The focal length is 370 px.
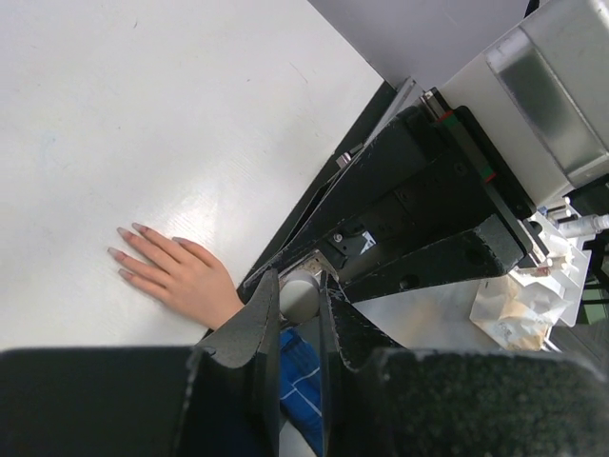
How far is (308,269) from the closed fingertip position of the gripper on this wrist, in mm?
34

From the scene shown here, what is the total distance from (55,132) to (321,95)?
16.04 inches

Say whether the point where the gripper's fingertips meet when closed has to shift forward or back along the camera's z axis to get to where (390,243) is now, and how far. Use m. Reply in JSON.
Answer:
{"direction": "forward", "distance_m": 0.052}

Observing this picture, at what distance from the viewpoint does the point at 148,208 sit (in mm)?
496

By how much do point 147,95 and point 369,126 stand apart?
38.2cm

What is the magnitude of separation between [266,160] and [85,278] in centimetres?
30.0

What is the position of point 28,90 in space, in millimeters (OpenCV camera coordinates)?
(-343, -177, 455)

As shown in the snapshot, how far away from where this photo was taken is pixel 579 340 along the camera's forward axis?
2060mm

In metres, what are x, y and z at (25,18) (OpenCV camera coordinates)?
(-0.356, -0.272, 0.468)

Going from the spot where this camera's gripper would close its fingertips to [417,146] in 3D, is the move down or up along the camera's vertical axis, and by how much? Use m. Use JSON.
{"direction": "up", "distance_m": 0.050}

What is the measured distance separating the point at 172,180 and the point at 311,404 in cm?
35.3

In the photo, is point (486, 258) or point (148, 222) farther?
point (148, 222)

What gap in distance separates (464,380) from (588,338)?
2665 mm

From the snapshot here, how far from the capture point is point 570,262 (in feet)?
2.68

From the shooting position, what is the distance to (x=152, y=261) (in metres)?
0.47

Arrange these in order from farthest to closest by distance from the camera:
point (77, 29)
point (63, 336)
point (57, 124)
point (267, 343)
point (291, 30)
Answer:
point (291, 30)
point (77, 29)
point (57, 124)
point (63, 336)
point (267, 343)

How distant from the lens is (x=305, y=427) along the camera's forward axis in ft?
1.64

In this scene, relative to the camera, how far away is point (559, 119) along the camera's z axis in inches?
3.57

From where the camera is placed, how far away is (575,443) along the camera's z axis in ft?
0.10

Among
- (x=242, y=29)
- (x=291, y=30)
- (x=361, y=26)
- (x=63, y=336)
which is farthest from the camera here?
(x=361, y=26)

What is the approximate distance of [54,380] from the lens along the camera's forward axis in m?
0.03

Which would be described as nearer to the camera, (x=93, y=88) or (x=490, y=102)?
(x=490, y=102)

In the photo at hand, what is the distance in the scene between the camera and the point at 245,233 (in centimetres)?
54.9

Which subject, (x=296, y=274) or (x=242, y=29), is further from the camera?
(x=242, y=29)

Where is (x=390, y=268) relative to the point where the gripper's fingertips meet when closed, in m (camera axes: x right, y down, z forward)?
(0.040, -0.002, 0.020)

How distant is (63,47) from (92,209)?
22.0 cm

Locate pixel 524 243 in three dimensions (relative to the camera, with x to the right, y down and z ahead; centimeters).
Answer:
(8.1, 0.3, 13.8)
